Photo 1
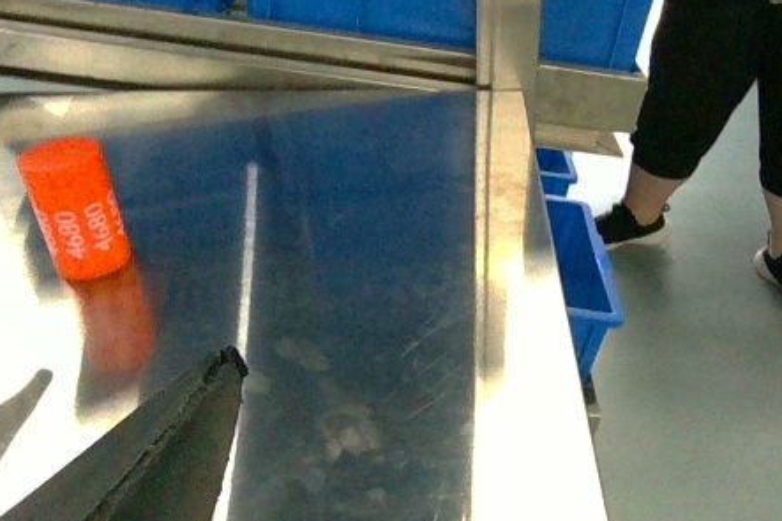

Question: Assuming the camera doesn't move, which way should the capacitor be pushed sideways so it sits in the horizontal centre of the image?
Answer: Right.

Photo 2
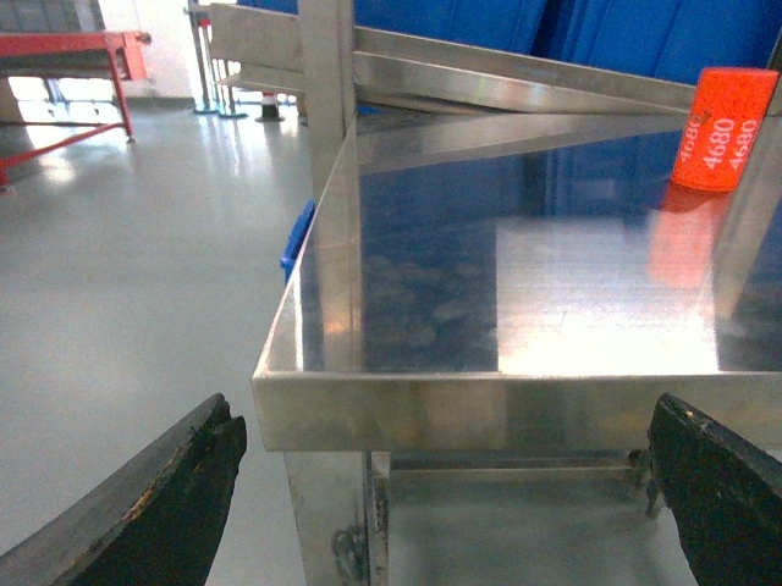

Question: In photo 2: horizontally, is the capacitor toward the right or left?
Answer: Right.

